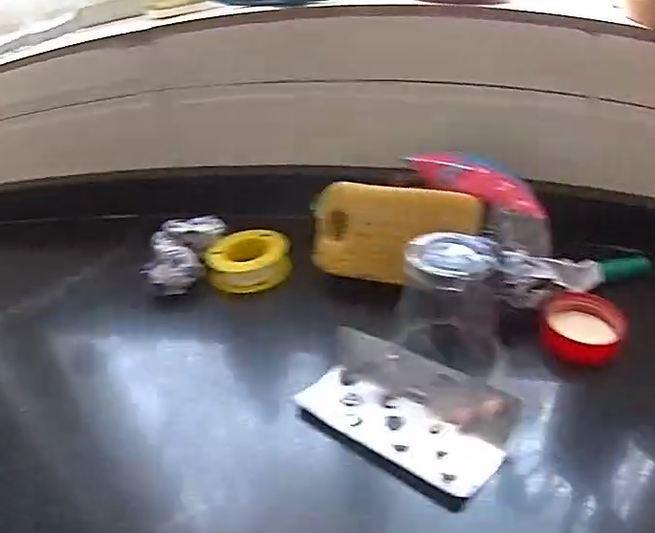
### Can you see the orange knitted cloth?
no

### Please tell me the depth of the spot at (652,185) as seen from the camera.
15.8 in

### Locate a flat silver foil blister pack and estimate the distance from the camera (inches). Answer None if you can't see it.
(404,432), 11.4 in

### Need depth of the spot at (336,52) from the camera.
16.6 in

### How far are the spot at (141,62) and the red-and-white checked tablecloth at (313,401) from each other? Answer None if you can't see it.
None

